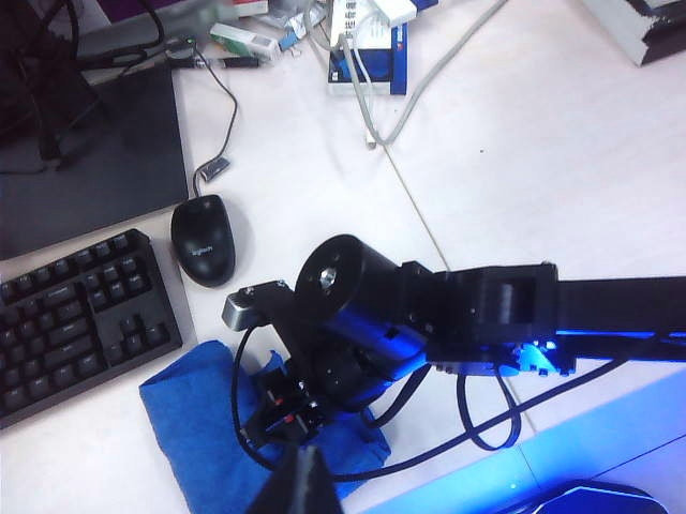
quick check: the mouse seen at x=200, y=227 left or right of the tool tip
left
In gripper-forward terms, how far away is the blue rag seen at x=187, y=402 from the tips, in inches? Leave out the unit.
10.2
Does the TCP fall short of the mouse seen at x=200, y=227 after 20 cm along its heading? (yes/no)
Yes
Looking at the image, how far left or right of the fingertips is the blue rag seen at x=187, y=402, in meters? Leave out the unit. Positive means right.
-0.143
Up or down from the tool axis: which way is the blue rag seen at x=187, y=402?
down
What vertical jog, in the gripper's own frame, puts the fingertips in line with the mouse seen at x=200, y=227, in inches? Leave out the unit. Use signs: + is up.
-5.5
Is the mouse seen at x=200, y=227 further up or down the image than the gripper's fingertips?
Up
